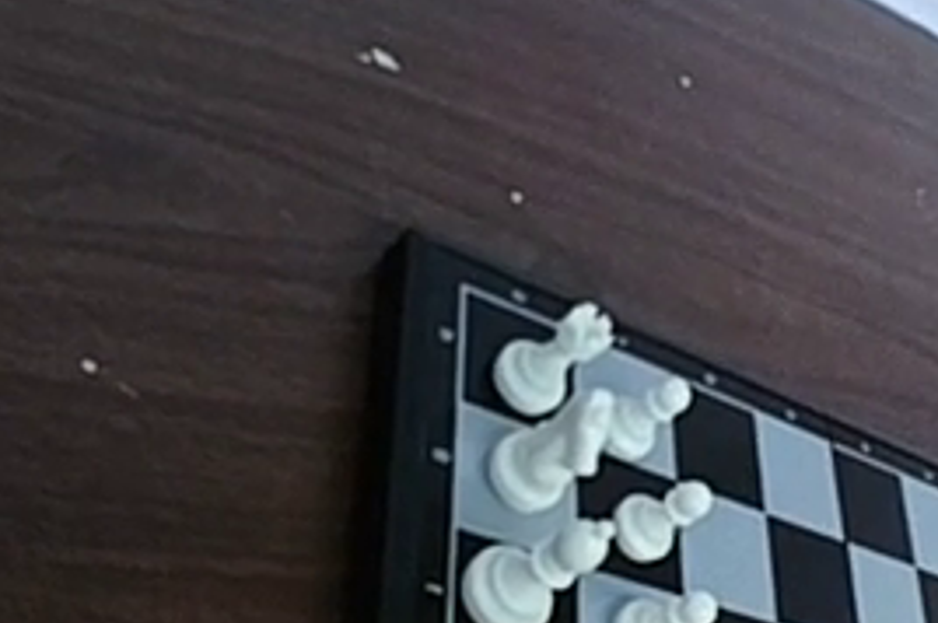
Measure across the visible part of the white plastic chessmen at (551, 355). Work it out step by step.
Real size ~ 3.0 cm
Endpoints: (506, 401), (598, 310)
Apparent size = sqrt((598 - 506)**2 + (401 - 310)**2) = 129 px
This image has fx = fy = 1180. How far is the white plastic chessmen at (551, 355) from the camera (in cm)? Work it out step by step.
Depth = focal length * real size / apparent size = 1180 * 3.0 / 129 = 27.4 cm
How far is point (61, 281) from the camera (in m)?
0.240
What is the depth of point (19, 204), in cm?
24.3
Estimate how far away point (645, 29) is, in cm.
42.6
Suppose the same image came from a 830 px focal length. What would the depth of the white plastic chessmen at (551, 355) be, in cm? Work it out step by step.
Depth = focal length * real size / apparent size = 830 * 3.0 / 129 = 19.3 cm
